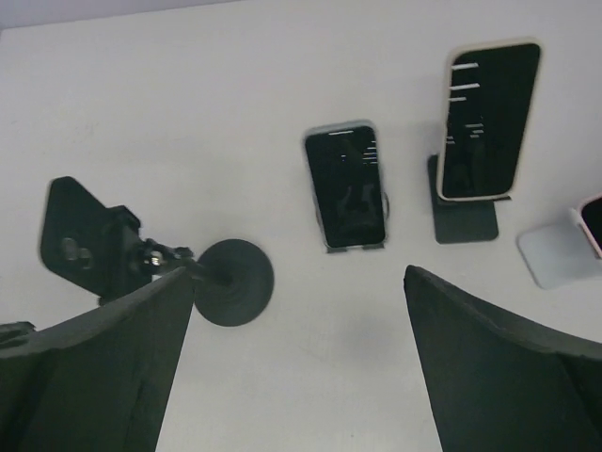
Trimming one side off the image so that the black stand at [92, 247] stays in, which side goes, the left or right?
A: right B: left

A

Suppose the black stand at [92, 247] and a cup placed at the exact middle of the image trade positions. Which way does the cup travel, right or left?
A: right B: left

B

